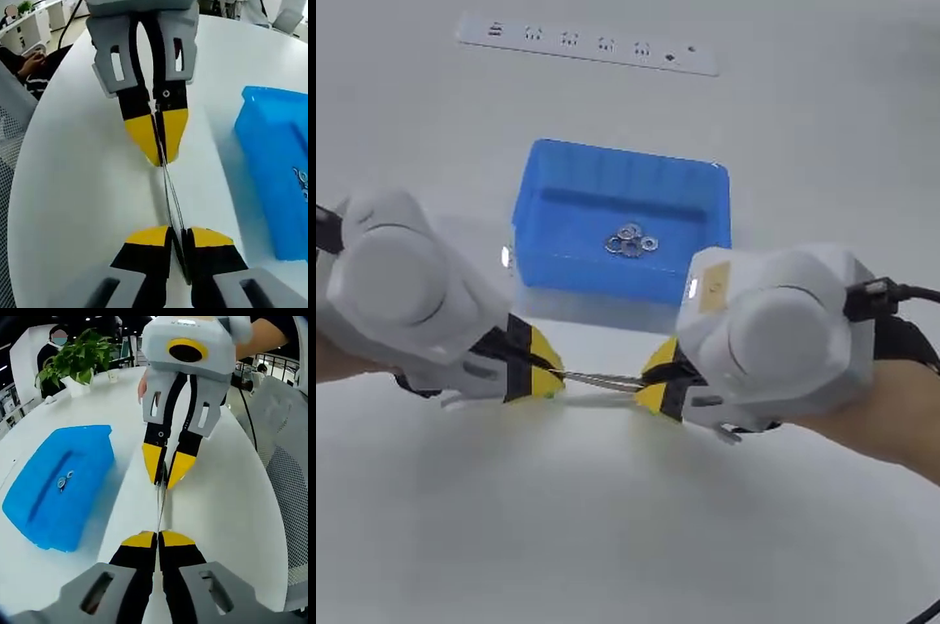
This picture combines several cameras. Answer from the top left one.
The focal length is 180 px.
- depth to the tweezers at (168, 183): 150 mm
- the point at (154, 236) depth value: 92 mm
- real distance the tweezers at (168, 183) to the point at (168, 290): 91 mm
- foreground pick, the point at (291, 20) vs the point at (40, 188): The point at (40, 188)
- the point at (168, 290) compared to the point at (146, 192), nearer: The point at (168, 290)
